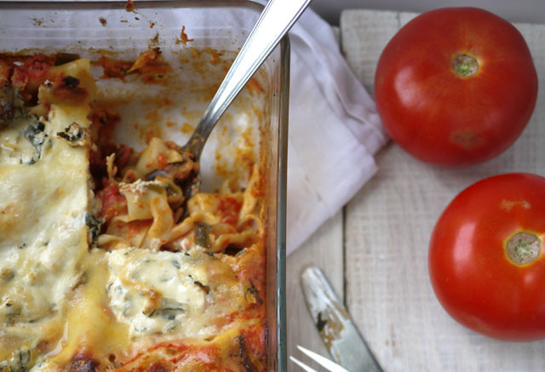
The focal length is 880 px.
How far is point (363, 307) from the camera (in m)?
0.45
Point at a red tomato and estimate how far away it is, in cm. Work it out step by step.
Location: (456, 86)
Opposite edges: (383, 122), (528, 50)
Apparent size = sqrt((528 - 383)^2 + (122 - 50)^2) = 162 px
Physical size: about 7.8 cm
Distance = focal length * physical size / apparent size = 880 * 7.8 / 162 = 42.4 cm
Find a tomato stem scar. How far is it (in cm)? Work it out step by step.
Location: (523, 248)
Opposite edges: (507, 254), (541, 242)
Apparent size = sqrt((541 - 507)^2 + (254 - 242)^2) = 36 px
Physical size: about 1.7 cm
Distance = focal length * physical size / apparent size = 880 * 1.7 / 36 = 41.6 cm
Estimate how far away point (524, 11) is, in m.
0.48
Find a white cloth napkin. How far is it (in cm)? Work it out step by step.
Location: (325, 130)
Opposite edges: (296, 248), (325, 23)
Apparent size = sqrt((325 - 296)^2 + (248 - 23)^2) = 227 px
Physical size: about 11.9 cm
Distance = focal length * physical size / apparent size = 880 * 11.9 / 227 = 46.1 cm
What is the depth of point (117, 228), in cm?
41.9
